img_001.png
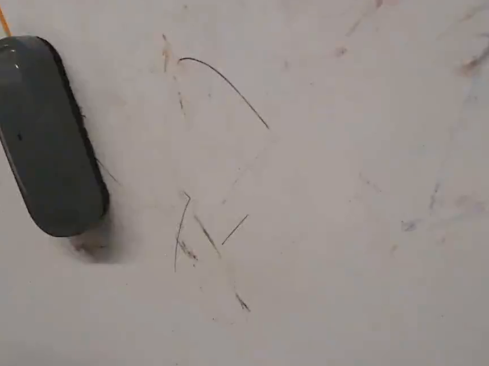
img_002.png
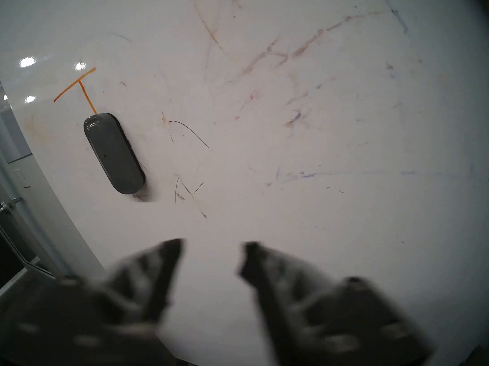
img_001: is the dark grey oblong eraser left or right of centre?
Left.
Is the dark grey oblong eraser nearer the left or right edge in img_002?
Left.
